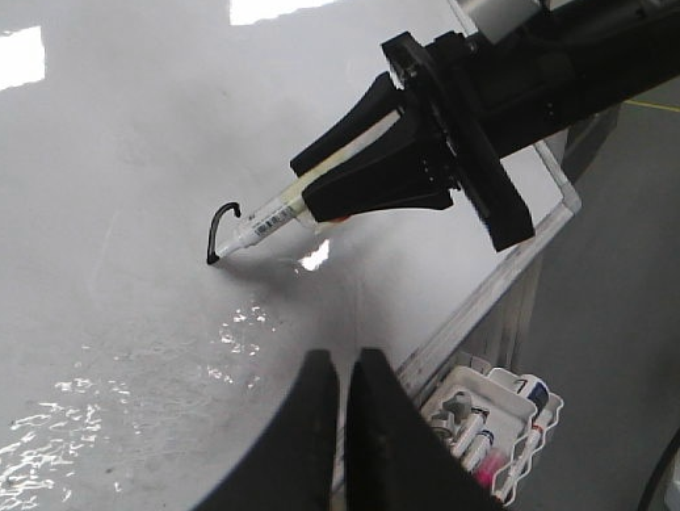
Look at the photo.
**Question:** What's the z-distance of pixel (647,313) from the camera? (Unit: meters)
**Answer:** 1.949

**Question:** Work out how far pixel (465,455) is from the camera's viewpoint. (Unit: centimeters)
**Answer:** 56.9

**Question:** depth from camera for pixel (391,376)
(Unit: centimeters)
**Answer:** 10.0

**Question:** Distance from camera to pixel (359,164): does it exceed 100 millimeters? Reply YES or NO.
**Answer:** YES

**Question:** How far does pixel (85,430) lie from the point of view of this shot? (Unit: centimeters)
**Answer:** 28.7

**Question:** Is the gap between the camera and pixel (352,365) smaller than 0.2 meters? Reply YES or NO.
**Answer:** YES

